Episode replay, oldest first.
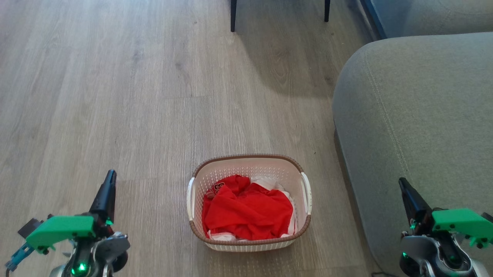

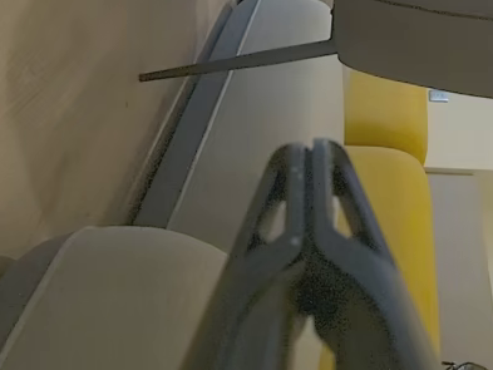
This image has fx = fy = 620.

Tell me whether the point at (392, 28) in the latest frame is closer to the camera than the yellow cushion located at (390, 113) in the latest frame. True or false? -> True.
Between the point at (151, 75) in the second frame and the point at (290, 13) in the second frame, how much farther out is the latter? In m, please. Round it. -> 0.4
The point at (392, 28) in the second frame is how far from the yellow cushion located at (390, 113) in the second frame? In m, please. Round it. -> 1.2
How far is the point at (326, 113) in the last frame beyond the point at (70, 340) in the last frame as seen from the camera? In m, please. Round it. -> 0.8
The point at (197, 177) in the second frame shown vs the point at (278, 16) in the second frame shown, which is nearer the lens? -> point at (197, 177) in the second frame shown
